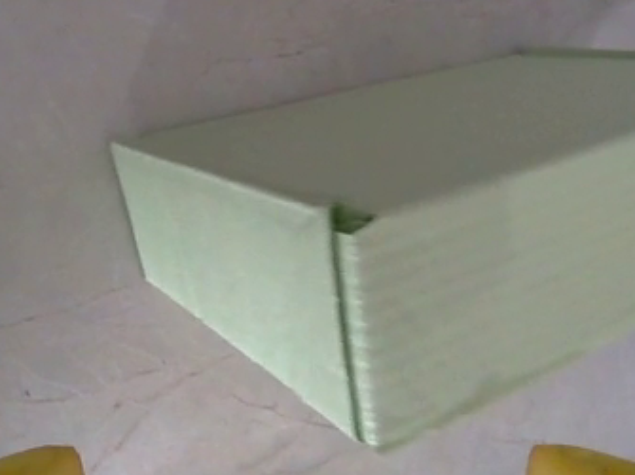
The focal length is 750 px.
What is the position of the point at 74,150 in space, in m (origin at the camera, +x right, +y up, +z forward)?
(-0.062, 0.022, 0.187)

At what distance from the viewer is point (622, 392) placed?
32.7 centimetres

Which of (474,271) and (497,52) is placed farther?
(497,52)

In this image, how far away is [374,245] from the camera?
4.18 inches

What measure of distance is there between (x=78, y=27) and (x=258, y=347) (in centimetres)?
9.6

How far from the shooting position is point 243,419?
22.8 cm

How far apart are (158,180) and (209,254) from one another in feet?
0.084

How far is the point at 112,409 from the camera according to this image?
0.205 metres

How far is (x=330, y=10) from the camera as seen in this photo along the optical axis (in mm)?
219

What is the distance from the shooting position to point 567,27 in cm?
27.1

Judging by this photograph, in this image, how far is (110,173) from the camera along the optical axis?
19.3 centimetres

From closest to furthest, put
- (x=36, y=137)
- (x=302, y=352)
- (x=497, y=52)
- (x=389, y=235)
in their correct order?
(x=389, y=235) < (x=302, y=352) < (x=36, y=137) < (x=497, y=52)

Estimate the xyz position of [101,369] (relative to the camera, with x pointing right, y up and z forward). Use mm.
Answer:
(-59, -36, 201)

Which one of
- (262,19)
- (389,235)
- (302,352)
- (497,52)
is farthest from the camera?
(497,52)

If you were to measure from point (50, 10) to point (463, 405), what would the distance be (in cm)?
13.3

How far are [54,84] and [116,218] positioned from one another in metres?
0.038

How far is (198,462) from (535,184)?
143mm

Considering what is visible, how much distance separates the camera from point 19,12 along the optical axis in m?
0.174

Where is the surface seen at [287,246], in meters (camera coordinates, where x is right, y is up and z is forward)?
(-0.005, -0.001, 0.120)

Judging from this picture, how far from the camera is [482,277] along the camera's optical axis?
4.82 inches

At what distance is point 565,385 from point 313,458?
0.119m

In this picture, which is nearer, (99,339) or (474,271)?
(474,271)

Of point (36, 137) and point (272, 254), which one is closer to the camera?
point (272, 254)
